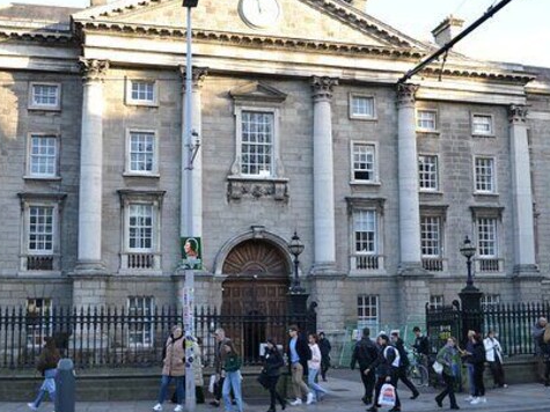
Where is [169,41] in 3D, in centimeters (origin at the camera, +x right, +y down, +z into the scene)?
(-496, -780, 3737)

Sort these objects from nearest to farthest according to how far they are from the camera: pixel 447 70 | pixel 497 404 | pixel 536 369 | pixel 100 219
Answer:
pixel 497 404 → pixel 536 369 → pixel 100 219 → pixel 447 70

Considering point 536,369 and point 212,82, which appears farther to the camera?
point 212,82

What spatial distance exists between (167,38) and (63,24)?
197 inches

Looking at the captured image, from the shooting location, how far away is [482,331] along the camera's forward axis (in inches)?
955

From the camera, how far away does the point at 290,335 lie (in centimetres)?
2084

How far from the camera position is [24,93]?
37351 mm

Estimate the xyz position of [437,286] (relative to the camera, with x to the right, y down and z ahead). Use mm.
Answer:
(8405, 4170, 40065)

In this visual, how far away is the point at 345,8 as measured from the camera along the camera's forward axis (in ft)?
129

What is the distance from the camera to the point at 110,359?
27.1 meters

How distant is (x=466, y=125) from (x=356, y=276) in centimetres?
1113

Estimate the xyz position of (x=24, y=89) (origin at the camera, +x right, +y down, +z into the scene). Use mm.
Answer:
(-11707, -5453, 37386)

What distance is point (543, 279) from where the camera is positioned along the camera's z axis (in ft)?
141

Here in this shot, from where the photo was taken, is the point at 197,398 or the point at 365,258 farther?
the point at 365,258

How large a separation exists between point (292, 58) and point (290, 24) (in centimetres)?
182

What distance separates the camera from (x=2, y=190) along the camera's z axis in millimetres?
36305

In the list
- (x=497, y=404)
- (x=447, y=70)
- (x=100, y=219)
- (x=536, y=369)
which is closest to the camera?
(x=497, y=404)

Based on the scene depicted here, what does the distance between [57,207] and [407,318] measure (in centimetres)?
1723

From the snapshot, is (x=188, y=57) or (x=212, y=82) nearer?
(x=188, y=57)

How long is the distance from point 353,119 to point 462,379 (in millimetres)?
19579

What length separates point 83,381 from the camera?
2109 centimetres

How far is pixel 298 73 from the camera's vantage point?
38.6m

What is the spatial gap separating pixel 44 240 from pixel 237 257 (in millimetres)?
8938
